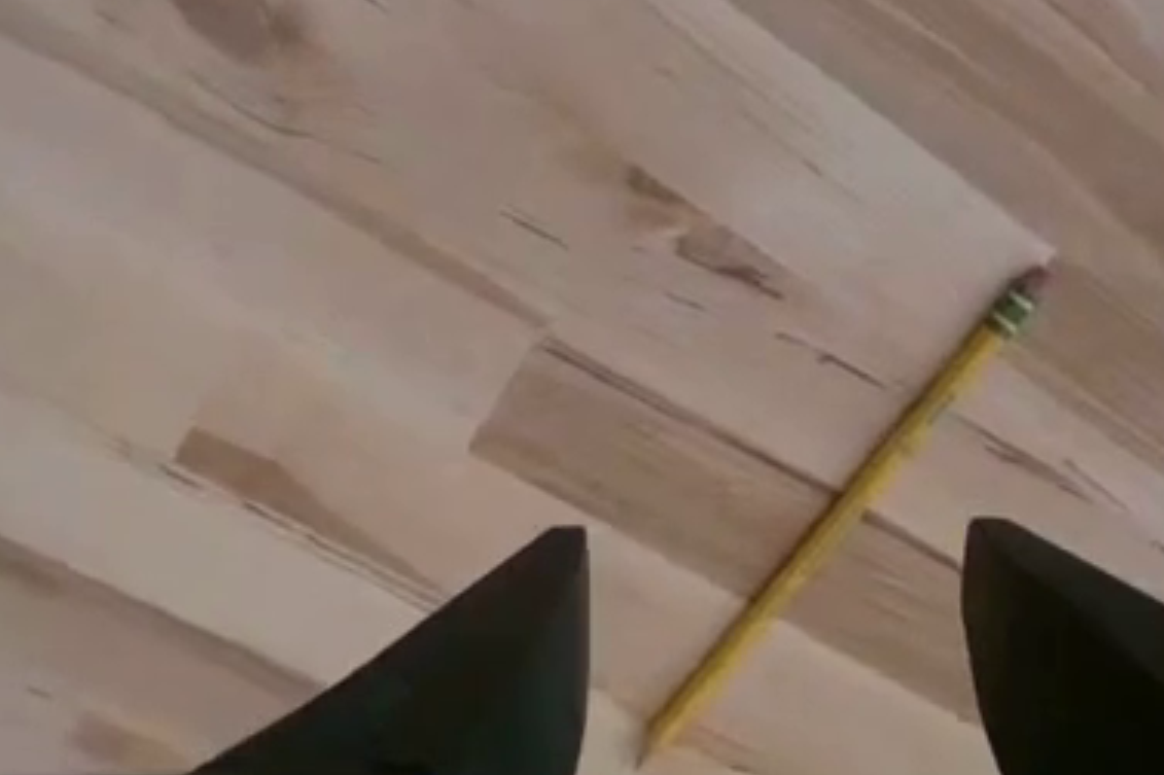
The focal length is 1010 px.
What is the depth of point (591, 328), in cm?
26.2
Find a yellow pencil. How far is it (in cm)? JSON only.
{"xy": [1001, 325], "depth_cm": 26.9}
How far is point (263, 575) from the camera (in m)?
0.279
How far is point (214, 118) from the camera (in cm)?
23.4
